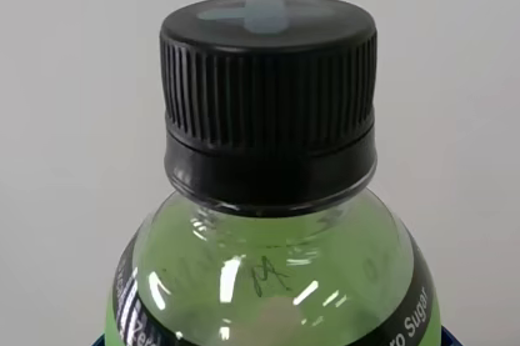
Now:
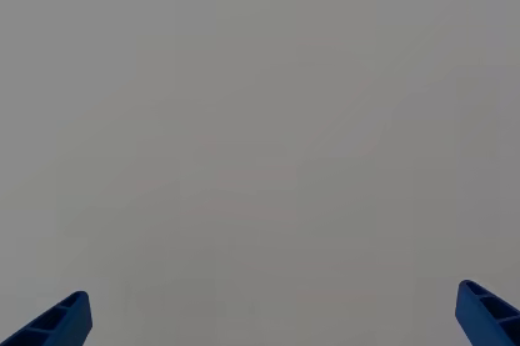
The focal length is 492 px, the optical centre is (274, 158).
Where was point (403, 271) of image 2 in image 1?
out of view
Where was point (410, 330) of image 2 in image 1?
out of view
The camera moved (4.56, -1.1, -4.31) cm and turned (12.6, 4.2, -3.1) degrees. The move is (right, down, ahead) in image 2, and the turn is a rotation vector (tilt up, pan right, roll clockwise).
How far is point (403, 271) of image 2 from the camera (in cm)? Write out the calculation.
In image 1: out of view, so can't triangulate
Depth ≈ 32.2 cm
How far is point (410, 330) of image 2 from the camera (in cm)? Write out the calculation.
In image 1: out of view, so can't triangulate
Depth ≈ 32.3 cm
